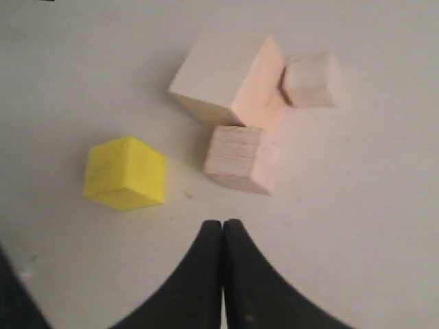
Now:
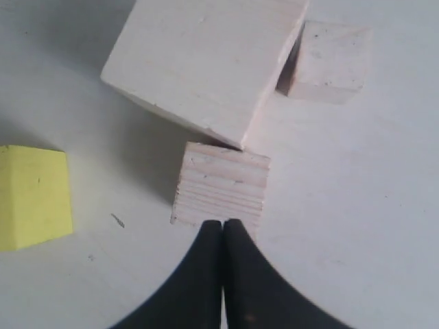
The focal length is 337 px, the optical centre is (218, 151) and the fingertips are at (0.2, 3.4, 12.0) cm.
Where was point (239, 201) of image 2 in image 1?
[243, 155]
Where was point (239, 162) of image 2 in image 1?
[244, 132]
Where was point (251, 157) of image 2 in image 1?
[251, 129]
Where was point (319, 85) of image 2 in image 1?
[299, 87]
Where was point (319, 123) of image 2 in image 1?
[318, 123]
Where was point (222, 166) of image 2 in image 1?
[234, 136]
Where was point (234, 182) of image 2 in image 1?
[241, 144]
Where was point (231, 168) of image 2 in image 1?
[239, 136]
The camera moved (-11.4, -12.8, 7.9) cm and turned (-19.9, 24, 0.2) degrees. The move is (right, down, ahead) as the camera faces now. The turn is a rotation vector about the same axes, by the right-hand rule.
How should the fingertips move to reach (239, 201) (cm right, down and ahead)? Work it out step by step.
Match in image 1: (243, 155)
Lens distortion: small
Without the rotation = (243, 155) rotated by (19.9, -24, -0.2) degrees = (92, 28)
Disparity in y = 28 - 201 = -173 px
Pixels from centre = 28 - 151 = -123 px
Depth = (focal length × move down - pixels from centre × move ahead) / disparity = (337 × (-12.8) - (-123) × 7.9) / (-173) = (-4313.6 - (-971.7)) / (-173) = -3341.9 / (-173) = 19.3 cm
Right of the camera = (x - centre x) × depth / focal length = (239 - 218) × 19.3 / 337 = 1.2 cm
Down from the camera = (y - centre y) × depth / focal length = (201 - 151) × 19.3 / 337 = 2.9 cm
Offset = (right, down, depth) - fingertips = (1.2, 2.9, 19.3) - (0.2, 3.4, 12.0) = (1.0, -0.5, 7.3) cm
Would closing now pinch that exact spot? no
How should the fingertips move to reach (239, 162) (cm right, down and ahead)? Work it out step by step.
Match in image 1: (244, 132)
Lens distortion: small
Without the rotation = (244, 132) rotated by (19.9, -24, -0.2) degrees = (92, 0)
Disparity in y = 0 - 162 = -162 px
Pixels from centre = 0 - 151 = -151 px
Depth = (focal length × move down - pixels from centre × move ahead) / disparity = (337 × (-12.8) - (-151) × 7.9) / (-162) = (-4313.6 - (-1192.9)) / (-162) = -3120.7 / (-162) = 19.3 cm
Right of the camera = (x - centre x) × depth / focal length = (239 - 218) × 19.3 / 337 = 1.2 cm
Down from the camera = (y - centre y) × depth / focal length = (162 - 151) × 19.3 / 337 = 0.6 cm
Offset = (right, down, depth) - fingertips = (1.2, 0.6, 19.3) - (0.2, 3.4, 12.0) = (1.0, -2.8, 7.3) cm
Would closing now pinch that exact spot? no
